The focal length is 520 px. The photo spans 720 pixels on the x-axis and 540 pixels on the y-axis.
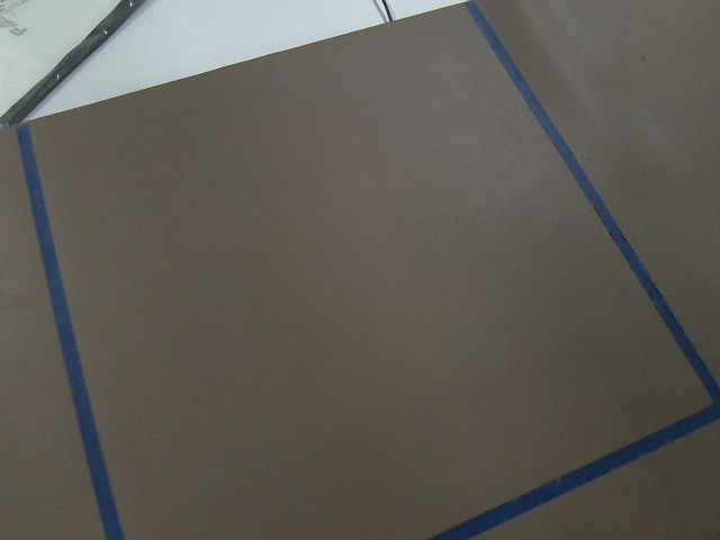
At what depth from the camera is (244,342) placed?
360 mm

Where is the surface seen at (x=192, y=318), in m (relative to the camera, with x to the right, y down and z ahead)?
(-0.117, 0.032, 0.365)

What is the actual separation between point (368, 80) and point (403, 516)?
0.339 meters

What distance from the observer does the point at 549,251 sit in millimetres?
393

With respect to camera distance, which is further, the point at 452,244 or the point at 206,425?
the point at 452,244

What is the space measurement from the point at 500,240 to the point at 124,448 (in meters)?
0.296

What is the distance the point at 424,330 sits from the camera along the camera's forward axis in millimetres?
367

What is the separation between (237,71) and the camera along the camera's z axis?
44.5 cm

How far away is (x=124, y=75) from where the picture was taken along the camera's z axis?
0.527m

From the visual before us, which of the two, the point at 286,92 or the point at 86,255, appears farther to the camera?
the point at 286,92

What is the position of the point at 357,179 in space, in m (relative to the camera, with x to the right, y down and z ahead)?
(-0.003, -0.073, 0.410)

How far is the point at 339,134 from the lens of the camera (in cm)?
42.5

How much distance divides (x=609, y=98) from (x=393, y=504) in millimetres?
373

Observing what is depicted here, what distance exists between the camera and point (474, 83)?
0.449m

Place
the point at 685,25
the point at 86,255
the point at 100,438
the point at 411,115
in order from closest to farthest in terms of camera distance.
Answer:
the point at 100,438 → the point at 86,255 → the point at 411,115 → the point at 685,25

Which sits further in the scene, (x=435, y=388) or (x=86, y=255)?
(x=86, y=255)

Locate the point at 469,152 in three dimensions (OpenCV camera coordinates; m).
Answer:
(0.088, -0.098, 0.423)

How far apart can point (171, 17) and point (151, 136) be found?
218 millimetres

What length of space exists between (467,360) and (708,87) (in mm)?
337

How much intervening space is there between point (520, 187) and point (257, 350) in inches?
9.34

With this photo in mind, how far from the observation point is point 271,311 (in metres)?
0.369

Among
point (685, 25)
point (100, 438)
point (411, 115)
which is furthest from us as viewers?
point (685, 25)

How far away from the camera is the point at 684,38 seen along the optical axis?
0.477 meters
